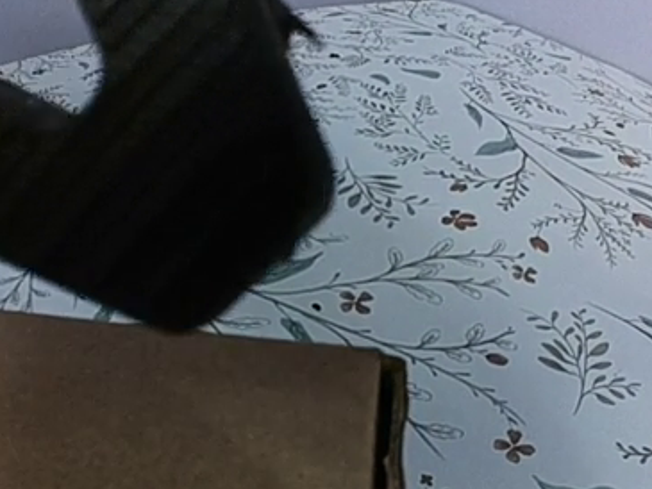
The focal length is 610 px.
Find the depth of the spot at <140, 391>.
7.4 cm
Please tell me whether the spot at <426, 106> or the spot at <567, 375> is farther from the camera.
The spot at <426, 106>
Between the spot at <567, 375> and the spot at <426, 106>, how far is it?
24.1 cm
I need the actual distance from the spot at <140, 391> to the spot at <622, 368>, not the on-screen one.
19.0 cm
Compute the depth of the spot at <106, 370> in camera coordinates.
7.7 cm
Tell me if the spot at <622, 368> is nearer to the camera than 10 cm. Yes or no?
No
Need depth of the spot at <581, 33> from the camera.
55.1 cm
